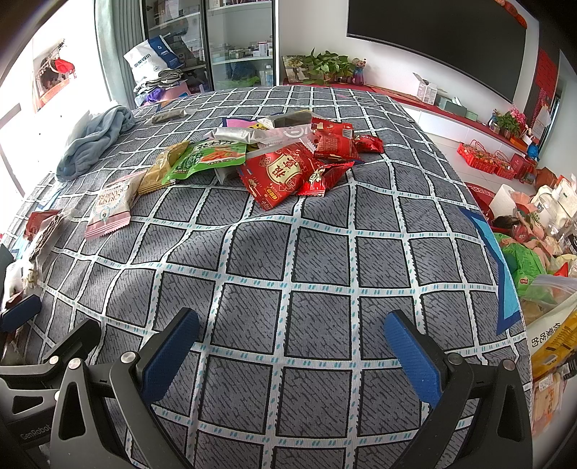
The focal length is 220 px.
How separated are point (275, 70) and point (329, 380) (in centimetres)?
156.8

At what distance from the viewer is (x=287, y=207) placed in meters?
0.157

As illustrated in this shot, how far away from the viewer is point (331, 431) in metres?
0.084

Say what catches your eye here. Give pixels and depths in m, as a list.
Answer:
- checked quilt (289, 253): 0.139 m

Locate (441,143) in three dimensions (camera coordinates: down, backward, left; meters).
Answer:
(-0.823, -1.334, -1.204)

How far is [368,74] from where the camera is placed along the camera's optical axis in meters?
1.243

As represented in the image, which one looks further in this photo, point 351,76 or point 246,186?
point 351,76

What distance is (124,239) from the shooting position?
0.456ft

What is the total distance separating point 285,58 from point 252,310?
1.695 m

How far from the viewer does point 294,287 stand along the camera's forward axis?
12.9cm

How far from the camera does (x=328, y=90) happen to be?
318 millimetres

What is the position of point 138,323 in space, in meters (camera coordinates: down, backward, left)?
(0.046, -0.107, 0.092)

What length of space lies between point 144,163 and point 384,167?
0.252 m

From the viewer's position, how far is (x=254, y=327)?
0.116 meters

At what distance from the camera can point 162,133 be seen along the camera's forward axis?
247 mm

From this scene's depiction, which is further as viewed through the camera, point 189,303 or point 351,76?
point 351,76

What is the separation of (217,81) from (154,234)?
1595mm
